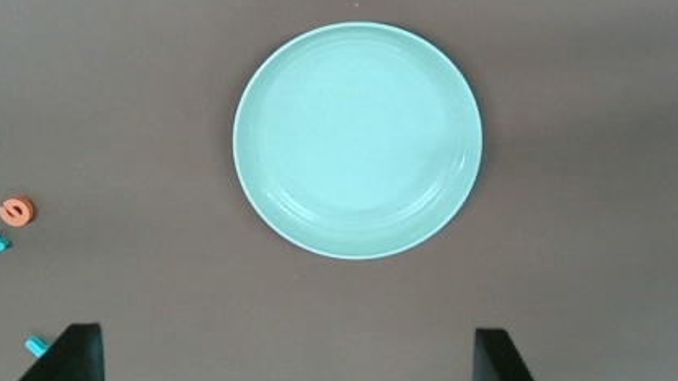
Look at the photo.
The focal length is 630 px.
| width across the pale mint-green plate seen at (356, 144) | 19.7 centimetres |
